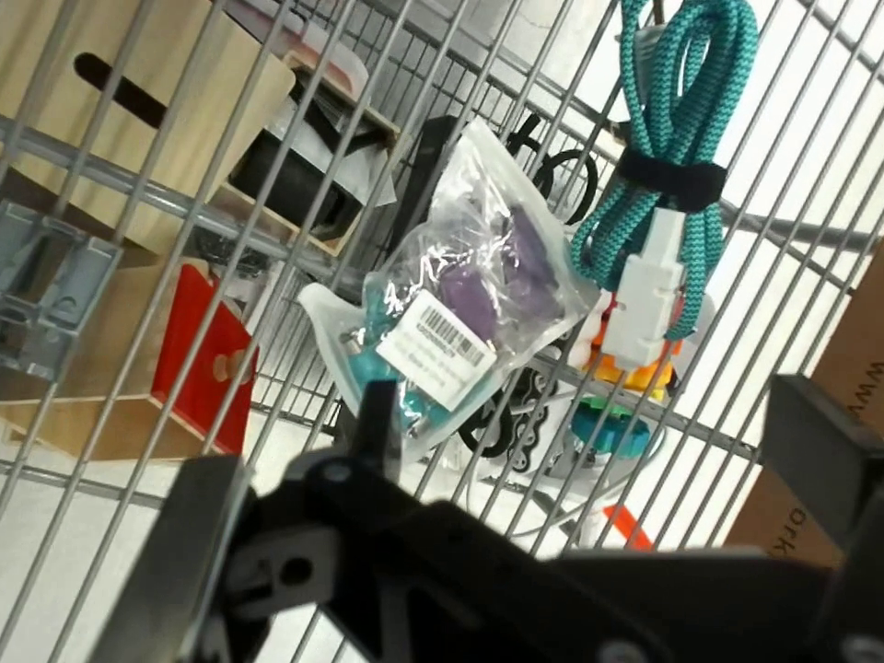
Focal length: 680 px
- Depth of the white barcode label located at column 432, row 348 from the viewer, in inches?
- Looks like 11.1 inches.
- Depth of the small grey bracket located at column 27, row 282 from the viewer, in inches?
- Looks like 8.9 inches.
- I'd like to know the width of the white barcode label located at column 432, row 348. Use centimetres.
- About 3.2 centimetres.
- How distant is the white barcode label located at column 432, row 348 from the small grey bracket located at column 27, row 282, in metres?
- About 0.146 metres apart.
